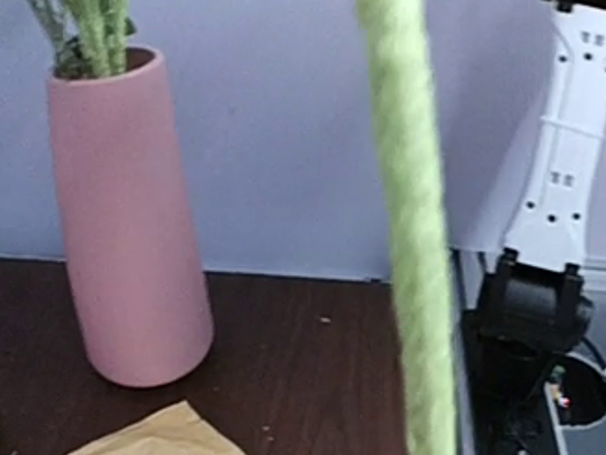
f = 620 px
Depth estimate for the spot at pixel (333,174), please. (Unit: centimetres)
The depth is 67.8 centimetres.
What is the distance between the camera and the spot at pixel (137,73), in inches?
Depth: 16.0 inches.
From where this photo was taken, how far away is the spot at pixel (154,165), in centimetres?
The depth is 44.2 centimetres.
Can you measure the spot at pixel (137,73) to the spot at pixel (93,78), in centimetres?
Close to 3.3 centimetres.
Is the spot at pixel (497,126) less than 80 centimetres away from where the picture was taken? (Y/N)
Y
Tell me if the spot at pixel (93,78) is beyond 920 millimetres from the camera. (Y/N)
N
